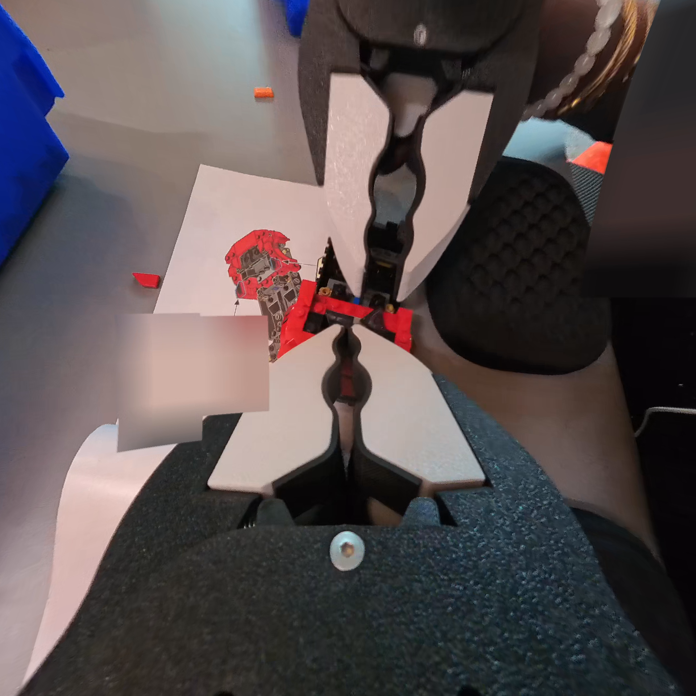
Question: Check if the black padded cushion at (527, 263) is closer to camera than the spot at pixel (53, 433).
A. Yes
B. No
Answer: B.

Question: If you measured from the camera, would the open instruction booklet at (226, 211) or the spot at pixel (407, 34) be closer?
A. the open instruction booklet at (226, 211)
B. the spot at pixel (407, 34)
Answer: B.

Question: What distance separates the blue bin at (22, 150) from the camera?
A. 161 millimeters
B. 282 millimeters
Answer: A.

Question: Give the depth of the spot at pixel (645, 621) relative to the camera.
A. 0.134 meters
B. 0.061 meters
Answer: A.

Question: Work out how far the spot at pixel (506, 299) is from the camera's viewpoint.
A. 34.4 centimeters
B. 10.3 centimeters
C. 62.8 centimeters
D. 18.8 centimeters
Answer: D.

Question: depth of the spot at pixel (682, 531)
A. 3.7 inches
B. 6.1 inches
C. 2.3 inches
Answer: B.

